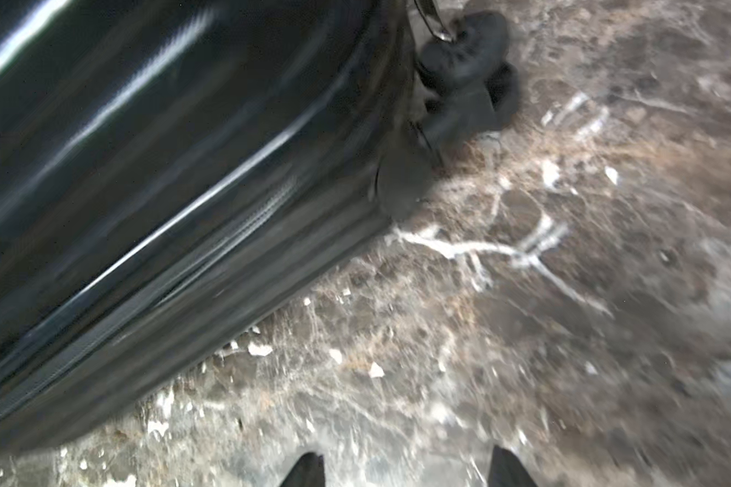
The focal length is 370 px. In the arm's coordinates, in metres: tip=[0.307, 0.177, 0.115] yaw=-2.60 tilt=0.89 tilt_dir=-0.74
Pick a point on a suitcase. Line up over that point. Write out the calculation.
Suitcase: pixel (151, 141)
Where the gripper would land: (470, 442)
Gap right in the picture ≈ -0.064 m
Gap up in the picture ≈ 0.080 m
Picture right, in the arm's axes = (cos(yaw), sin(yaw)) = (cos(-2.60), sin(-2.60)) = (-0.857, -0.516)
Picture up, in the arm's axes = (-sin(yaw), cos(yaw)) = (0.516, -0.857)
Move = gap right × picture right + gap up × picture up = -0.064 × (-0.857, -0.516) + 0.080 × (0.516, -0.857) = (0.096, -0.036) m
Target = tip + move = (0.307, 0.177) + (0.096, -0.036) = (0.403, 0.141) m
Distance to move = √(0.096² + (-0.036)²) = 0.103 m
Lined up before moving (within 0.02 m)? 0.103 ≥ 0.02, so no
